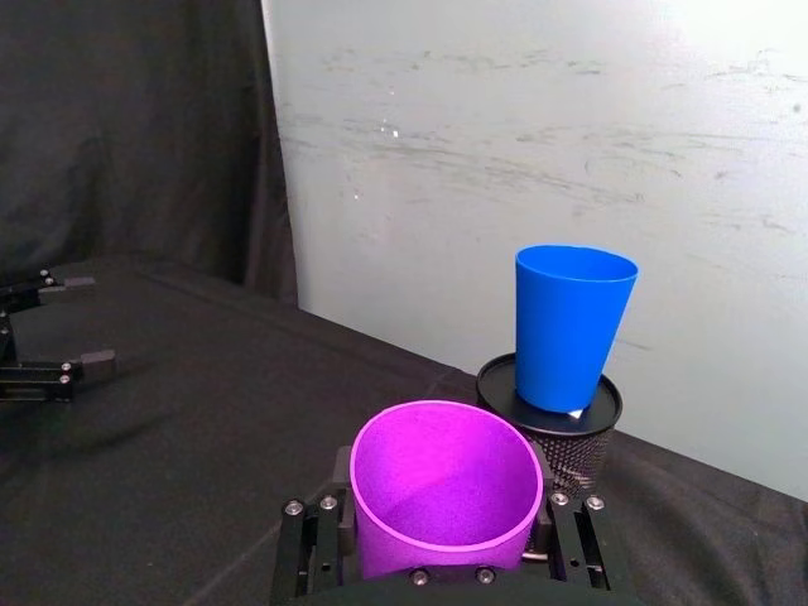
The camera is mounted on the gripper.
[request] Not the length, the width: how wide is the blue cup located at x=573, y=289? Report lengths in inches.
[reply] 2.0 inches
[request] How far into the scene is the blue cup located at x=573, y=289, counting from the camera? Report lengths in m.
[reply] 0.241 metres
